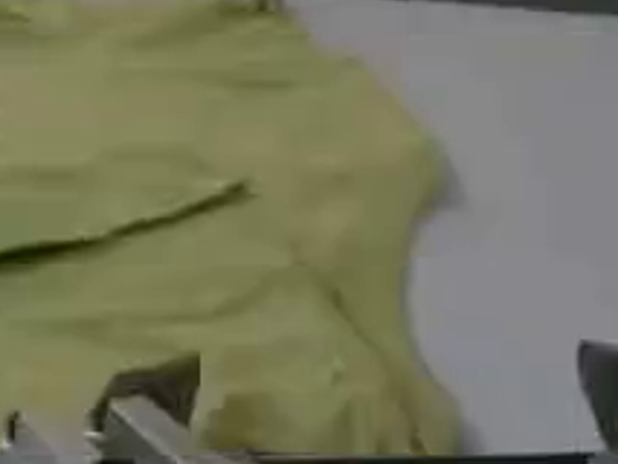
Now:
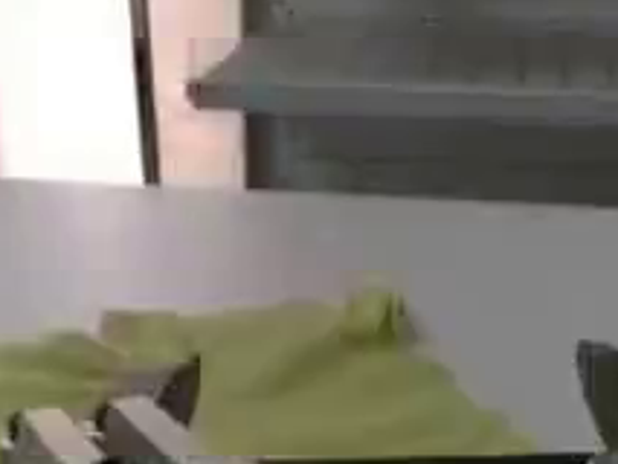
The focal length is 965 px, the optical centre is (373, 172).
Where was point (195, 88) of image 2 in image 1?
out of view
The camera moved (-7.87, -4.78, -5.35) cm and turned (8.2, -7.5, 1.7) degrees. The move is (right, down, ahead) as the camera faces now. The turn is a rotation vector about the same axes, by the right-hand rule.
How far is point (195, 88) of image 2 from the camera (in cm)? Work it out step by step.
Match in image 1: out of view, so can't triangulate
Depth ≈ 123.3 cm
